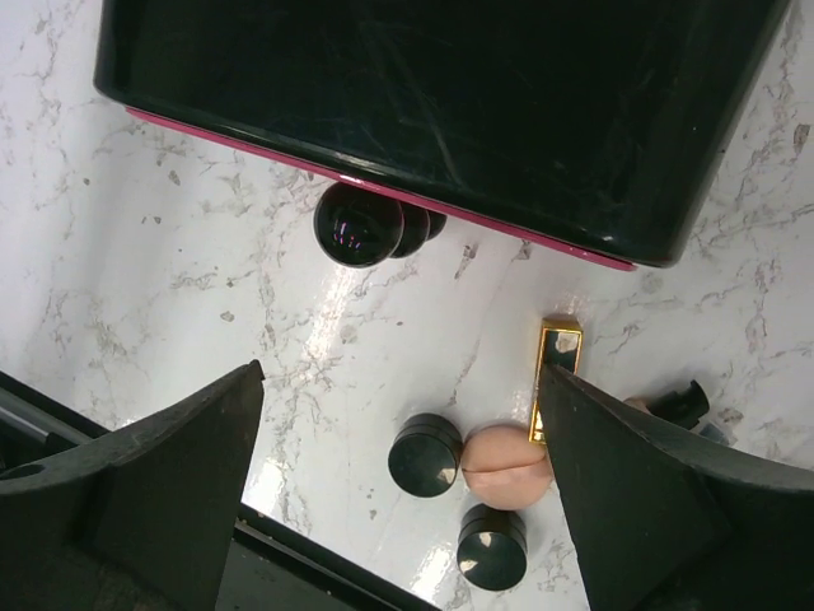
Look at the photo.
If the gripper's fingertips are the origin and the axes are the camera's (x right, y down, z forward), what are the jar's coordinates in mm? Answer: [14, 72, 165]
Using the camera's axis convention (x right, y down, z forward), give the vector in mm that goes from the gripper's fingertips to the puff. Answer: [68, 82, 174]
